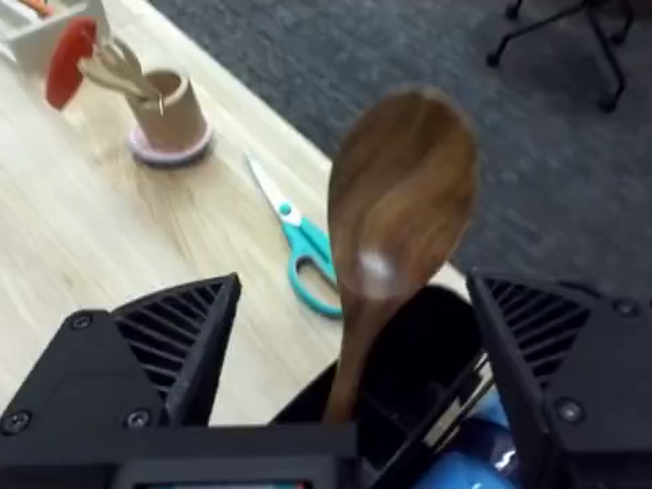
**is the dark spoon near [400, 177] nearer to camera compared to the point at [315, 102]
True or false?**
True.

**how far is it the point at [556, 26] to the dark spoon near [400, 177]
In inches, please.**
Around 103.0 in.

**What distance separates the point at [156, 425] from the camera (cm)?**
Around 11.7 cm.

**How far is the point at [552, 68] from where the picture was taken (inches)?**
Around 84.9 in.

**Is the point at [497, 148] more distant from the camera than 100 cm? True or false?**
True.

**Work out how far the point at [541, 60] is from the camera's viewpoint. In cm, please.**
Around 218.7 cm.

